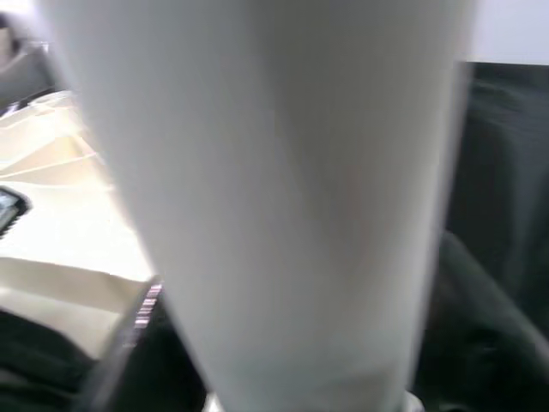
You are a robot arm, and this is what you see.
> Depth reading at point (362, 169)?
0.047 m
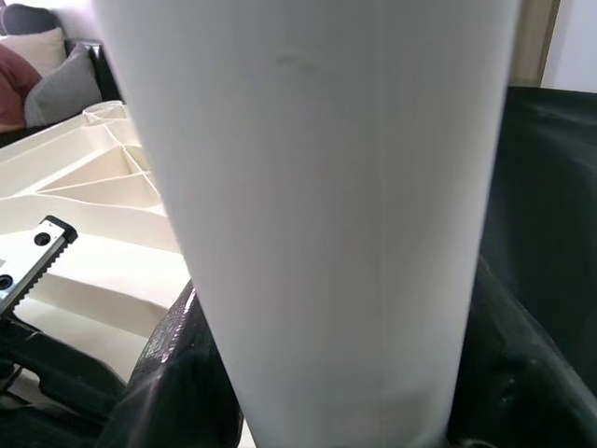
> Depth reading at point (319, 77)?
0.042 m
